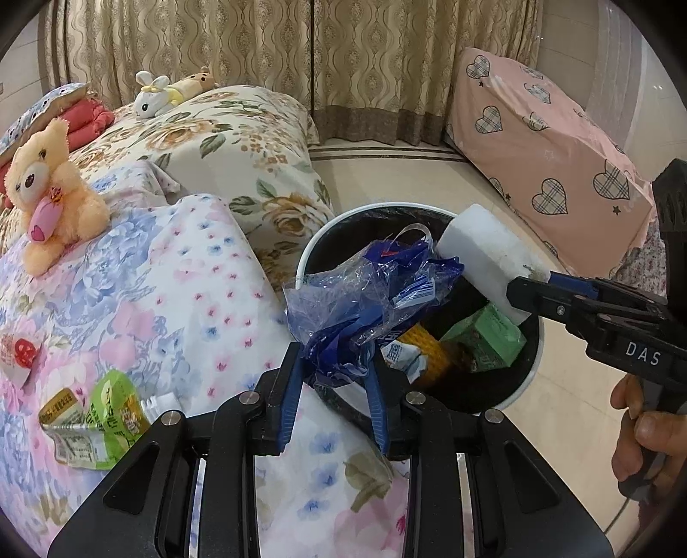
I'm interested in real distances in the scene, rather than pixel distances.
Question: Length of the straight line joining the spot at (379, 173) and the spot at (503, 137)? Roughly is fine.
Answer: 0.75m

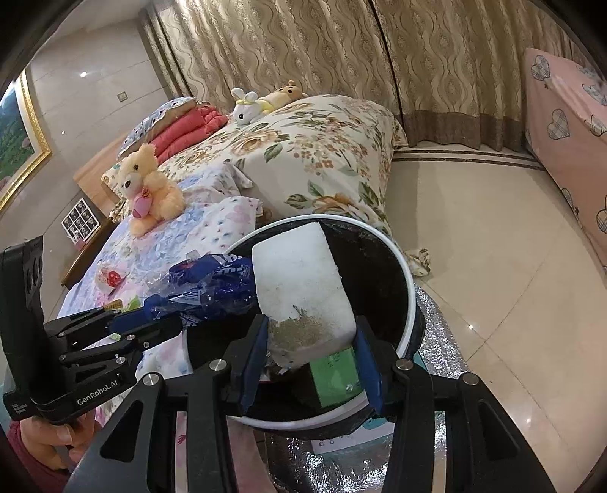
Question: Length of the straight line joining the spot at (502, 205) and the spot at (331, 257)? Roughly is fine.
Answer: 1.15m

